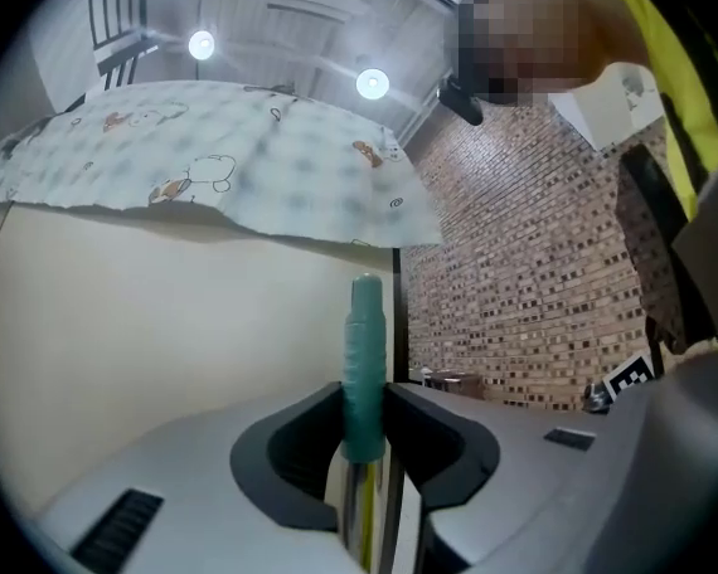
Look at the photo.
Query: Quick one: the spot at (324, 123) nearer the lens than the spot at (523, 337)?
Result: yes
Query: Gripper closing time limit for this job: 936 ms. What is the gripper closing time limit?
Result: 936 ms
Query: How far away from the viewer does the point @ (363, 356) sit? Round it. Answer in a sentence.
Result: I'd say 4 inches.
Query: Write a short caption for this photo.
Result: A gripper holds a slim teal object near a surface draped with a cartoon-print cloth, with a patterned brick wall to the right.
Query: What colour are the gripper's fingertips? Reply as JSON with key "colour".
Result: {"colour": "black"}
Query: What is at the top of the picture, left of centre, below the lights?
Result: a cloth with cartoon prints
Query: Quick one: the spot at (205, 295) nearer the lens than the spot at (431, 317)?
Result: yes
